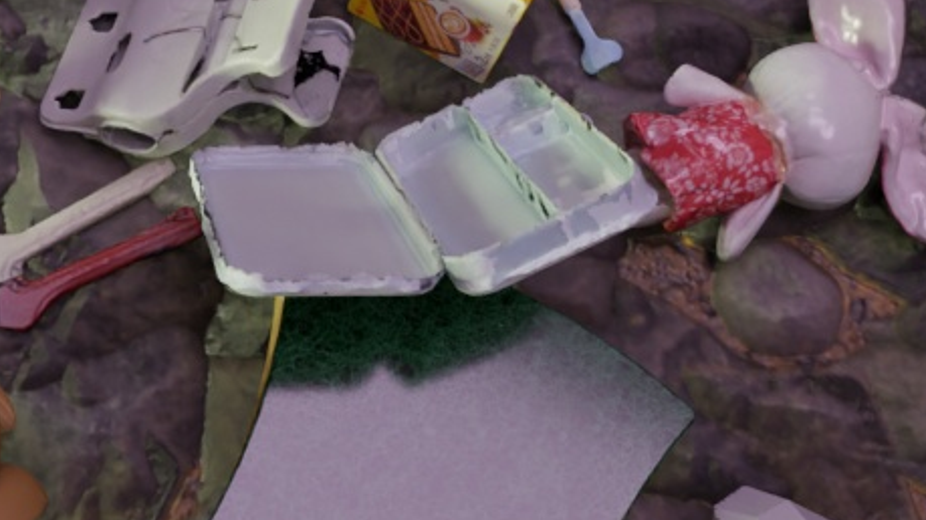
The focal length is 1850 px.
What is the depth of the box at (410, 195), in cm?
83.3
